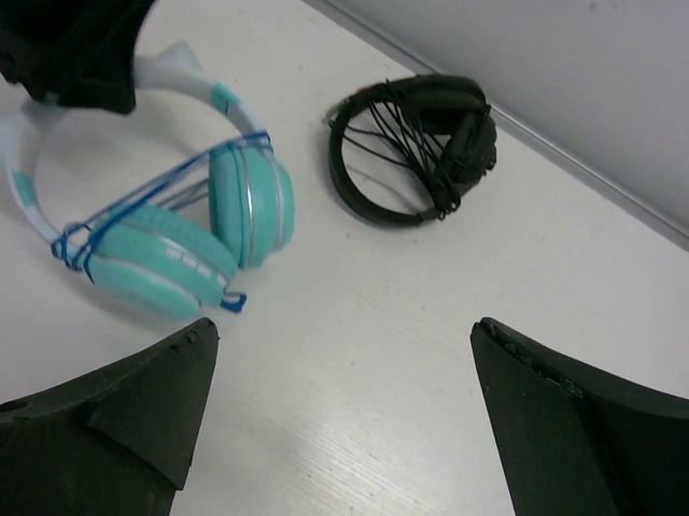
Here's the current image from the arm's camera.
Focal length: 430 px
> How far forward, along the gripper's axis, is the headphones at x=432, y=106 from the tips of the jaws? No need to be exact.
About 33 centimetres.
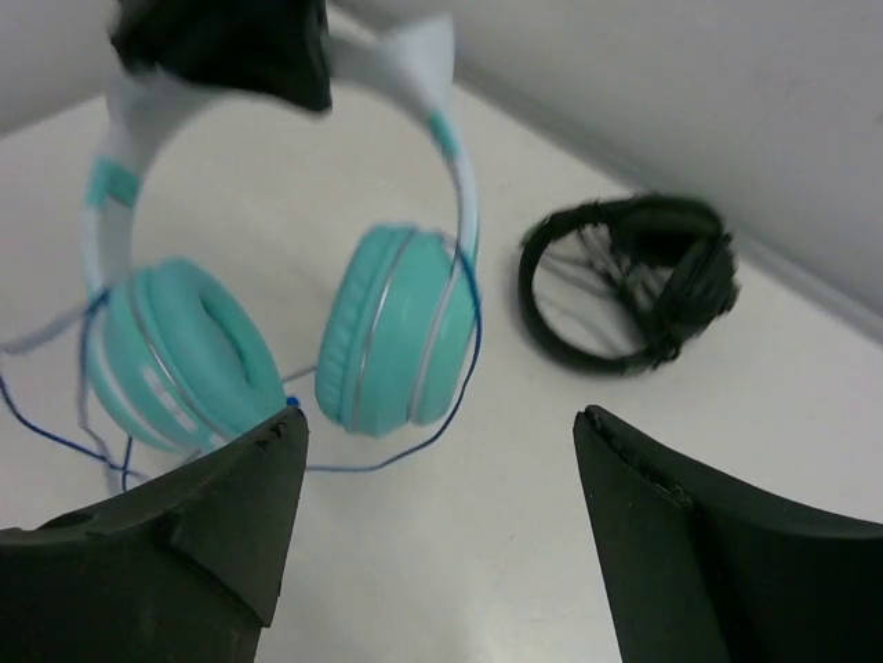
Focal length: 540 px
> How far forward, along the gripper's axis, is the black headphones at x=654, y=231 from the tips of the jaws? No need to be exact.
About 28 centimetres.
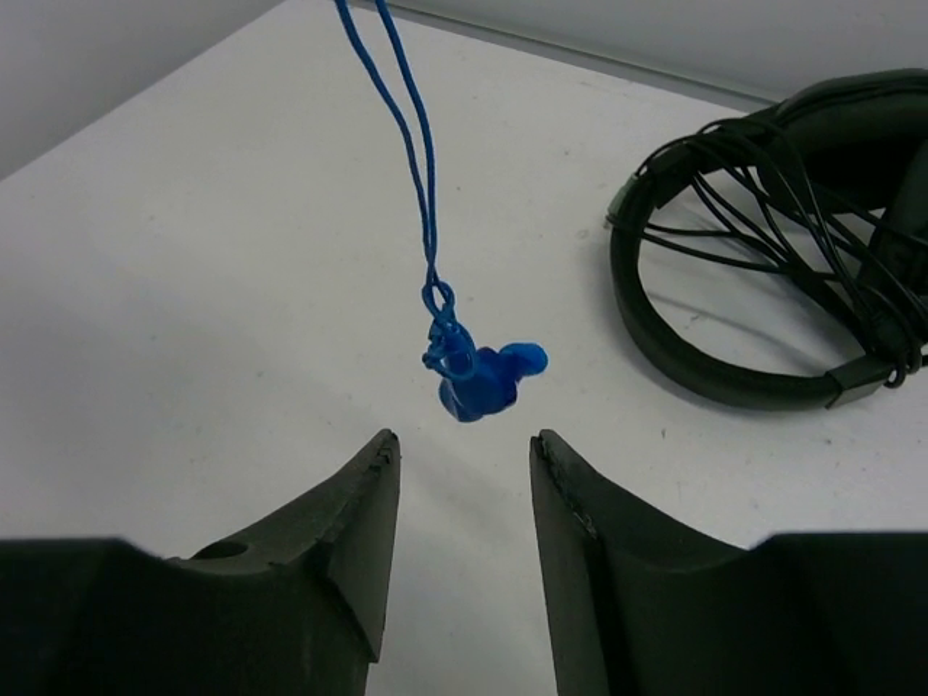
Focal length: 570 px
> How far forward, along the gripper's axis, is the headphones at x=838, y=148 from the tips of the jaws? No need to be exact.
About 17 centimetres.
